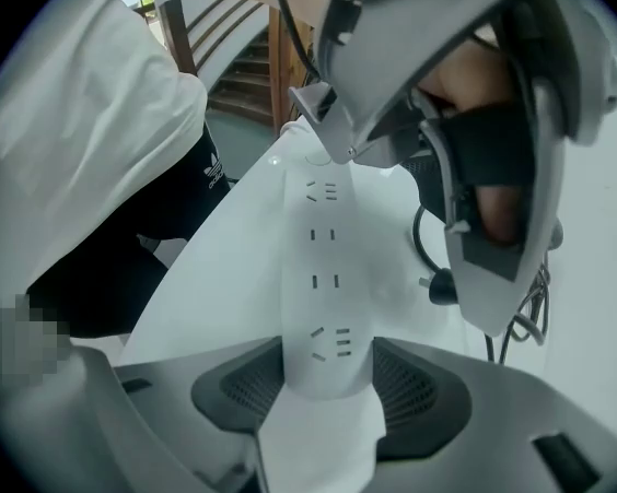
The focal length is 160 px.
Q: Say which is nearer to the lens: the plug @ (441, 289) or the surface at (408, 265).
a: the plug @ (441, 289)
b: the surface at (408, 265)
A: a
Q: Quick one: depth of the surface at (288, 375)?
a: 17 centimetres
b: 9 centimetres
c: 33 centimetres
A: b
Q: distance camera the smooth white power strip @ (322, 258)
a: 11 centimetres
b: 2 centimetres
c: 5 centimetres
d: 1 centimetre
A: a
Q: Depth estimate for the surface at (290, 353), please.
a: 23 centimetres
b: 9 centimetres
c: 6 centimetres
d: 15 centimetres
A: b
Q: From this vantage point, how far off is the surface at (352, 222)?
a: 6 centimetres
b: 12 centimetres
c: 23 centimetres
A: b
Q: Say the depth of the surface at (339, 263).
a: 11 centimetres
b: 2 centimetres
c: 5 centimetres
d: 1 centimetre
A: a
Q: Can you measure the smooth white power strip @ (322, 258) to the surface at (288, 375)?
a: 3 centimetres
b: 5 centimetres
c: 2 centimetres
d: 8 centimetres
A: d
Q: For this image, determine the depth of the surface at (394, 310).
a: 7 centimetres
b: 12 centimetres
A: b
